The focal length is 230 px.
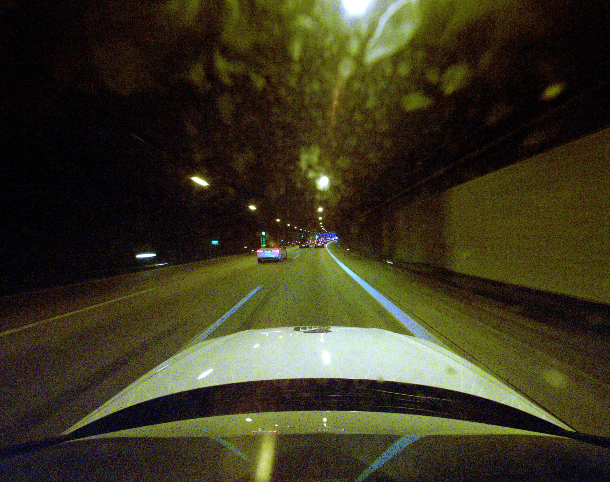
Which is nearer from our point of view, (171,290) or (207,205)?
(171,290)

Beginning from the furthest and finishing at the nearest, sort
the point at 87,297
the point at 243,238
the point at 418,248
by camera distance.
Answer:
the point at 243,238, the point at 418,248, the point at 87,297

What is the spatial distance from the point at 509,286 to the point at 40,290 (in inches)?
565

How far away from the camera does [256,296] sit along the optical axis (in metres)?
6.37

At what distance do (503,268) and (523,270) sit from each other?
653 millimetres

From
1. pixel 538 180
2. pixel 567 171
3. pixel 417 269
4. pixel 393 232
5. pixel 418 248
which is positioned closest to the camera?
pixel 567 171

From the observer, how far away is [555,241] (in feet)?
16.8

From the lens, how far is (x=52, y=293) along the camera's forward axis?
703cm

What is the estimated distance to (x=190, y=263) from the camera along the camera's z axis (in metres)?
16.8

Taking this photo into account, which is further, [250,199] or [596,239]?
[250,199]

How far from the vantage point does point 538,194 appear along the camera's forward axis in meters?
5.45

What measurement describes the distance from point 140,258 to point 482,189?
1742 centimetres

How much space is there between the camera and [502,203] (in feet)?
21.3

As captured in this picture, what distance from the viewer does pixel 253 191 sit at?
18.7 meters

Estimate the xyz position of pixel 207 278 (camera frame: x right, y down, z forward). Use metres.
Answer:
(-4.25, 1.59, 9.58)

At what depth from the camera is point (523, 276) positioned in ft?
19.5

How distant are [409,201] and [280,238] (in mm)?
51308

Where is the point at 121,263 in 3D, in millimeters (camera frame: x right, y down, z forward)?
(-10379, 1299, 12603)

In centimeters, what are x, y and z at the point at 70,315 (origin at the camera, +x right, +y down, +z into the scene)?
(-504, 158, 481)

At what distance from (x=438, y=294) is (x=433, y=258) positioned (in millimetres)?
4535

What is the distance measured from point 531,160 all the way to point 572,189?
1.22 m

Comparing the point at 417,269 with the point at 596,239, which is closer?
the point at 596,239

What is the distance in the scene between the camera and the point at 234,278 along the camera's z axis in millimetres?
9573
